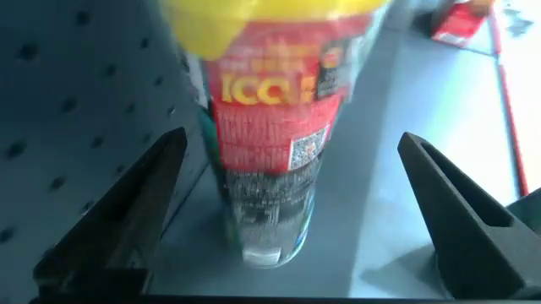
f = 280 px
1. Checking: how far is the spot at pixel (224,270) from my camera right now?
0.206 meters
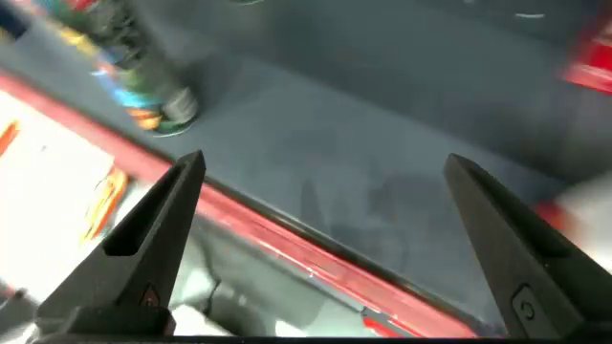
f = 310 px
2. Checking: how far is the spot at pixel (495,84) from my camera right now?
0.326 meters
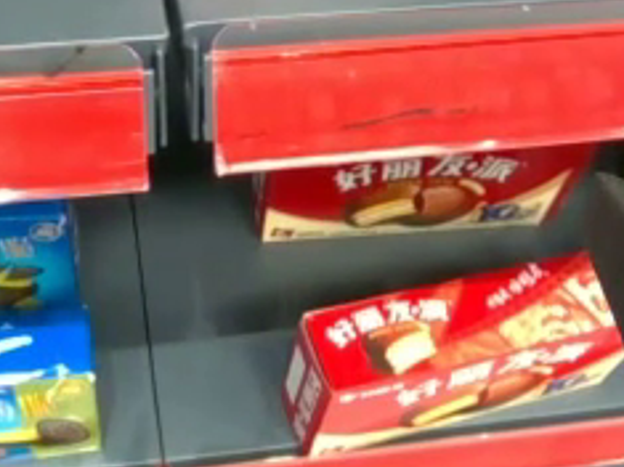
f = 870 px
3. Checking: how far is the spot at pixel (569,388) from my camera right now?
0.708 meters
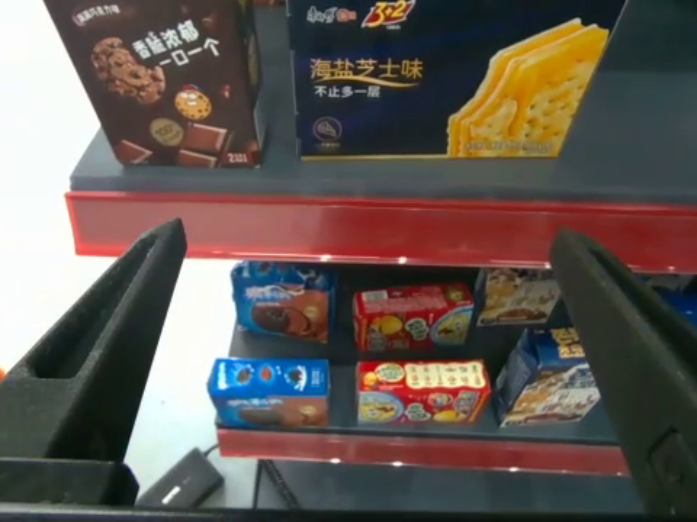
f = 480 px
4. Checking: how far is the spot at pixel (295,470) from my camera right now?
0.905 meters
